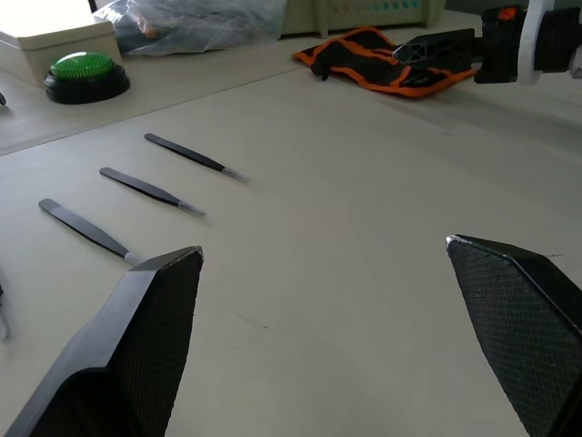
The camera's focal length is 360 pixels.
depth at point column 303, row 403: 5.5 inches
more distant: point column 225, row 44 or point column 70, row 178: Point column 225, row 44
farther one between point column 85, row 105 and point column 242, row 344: Point column 85, row 105
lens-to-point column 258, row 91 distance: 15.7 inches
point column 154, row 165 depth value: 10.8 inches
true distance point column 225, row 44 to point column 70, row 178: 13.3 inches
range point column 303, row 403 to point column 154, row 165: 8.2 inches
